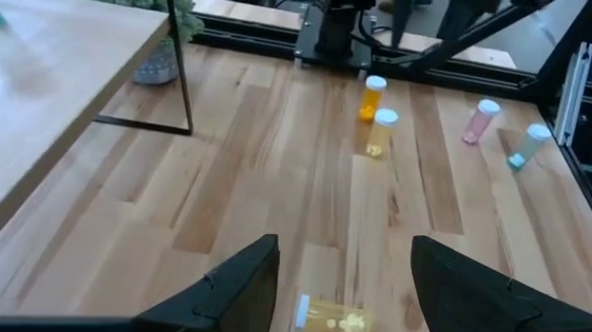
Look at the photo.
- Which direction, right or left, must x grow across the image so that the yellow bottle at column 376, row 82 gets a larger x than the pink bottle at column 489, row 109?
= left
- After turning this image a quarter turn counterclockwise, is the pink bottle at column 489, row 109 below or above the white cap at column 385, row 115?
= above
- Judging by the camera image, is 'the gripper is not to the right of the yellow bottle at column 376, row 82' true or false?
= true
